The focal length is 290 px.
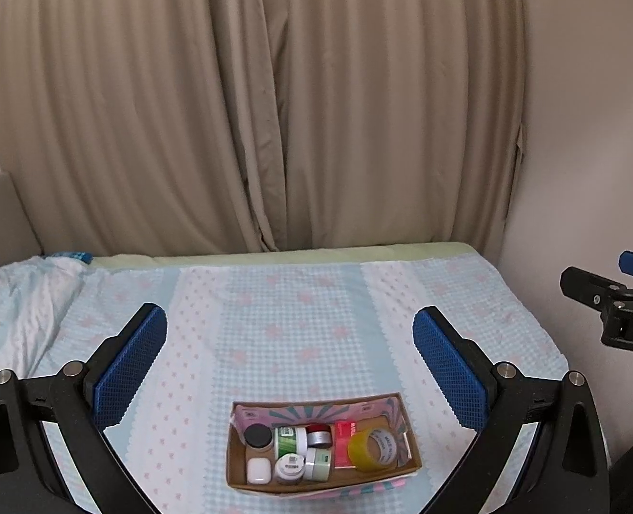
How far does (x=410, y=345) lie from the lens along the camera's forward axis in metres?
0.744

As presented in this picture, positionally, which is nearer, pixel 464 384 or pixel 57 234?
pixel 464 384

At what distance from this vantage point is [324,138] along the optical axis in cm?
86.9

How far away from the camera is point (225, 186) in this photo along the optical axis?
0.888 meters

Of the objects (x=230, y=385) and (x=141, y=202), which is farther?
(x=141, y=202)

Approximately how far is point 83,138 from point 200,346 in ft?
2.652

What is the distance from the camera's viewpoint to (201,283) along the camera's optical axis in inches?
36.77

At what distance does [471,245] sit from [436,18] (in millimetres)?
907

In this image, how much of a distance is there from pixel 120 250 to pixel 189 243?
1.109 feet

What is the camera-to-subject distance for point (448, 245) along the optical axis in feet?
3.650

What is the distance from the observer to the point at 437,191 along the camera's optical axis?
1022mm

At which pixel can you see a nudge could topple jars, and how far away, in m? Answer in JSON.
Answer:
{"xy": [291, 439], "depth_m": 0.481}

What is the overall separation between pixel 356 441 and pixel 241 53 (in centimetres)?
94.5

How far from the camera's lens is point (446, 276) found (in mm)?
960

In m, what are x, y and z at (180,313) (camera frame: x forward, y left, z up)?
(0.819, 0.409, -0.178)

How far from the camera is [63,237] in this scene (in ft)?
3.045

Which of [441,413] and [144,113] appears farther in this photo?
[144,113]

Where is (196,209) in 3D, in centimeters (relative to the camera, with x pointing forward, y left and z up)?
(91.6, 40.0, 15.5)
